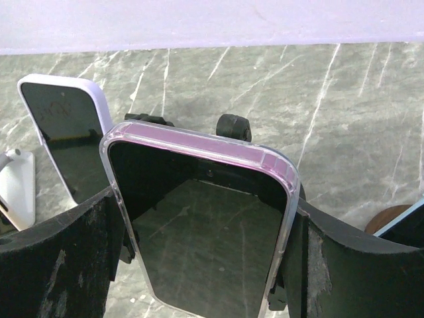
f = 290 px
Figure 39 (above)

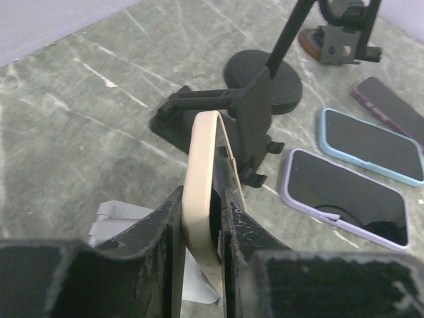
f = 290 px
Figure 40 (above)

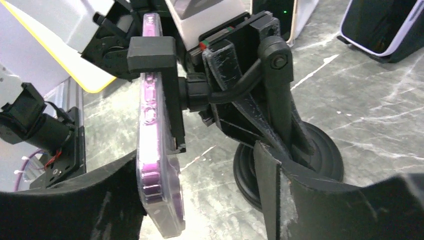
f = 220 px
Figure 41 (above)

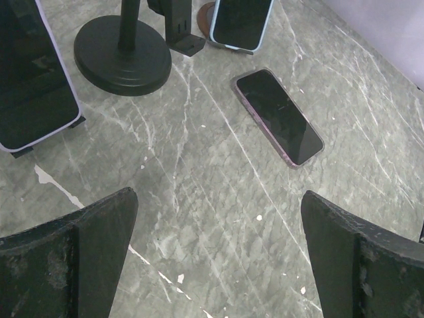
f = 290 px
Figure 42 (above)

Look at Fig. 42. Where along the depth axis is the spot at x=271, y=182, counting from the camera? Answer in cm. 35.9 centimeters
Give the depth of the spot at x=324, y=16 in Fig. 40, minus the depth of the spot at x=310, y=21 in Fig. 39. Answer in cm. -7.2 centimeters
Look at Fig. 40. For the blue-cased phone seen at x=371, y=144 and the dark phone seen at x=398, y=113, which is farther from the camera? The dark phone
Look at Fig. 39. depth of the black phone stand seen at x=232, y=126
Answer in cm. 16.9 centimeters
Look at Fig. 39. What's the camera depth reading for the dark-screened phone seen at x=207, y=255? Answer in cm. 13.5 centimeters
